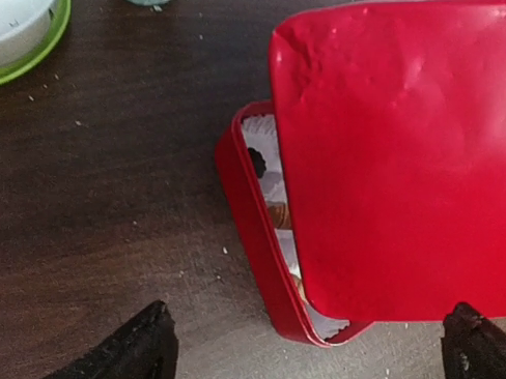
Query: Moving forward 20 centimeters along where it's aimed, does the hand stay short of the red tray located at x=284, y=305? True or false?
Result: false
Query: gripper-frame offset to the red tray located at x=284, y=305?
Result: 1.7 centimeters to the left, then 10.6 centimeters down, then 9.4 centimeters forward
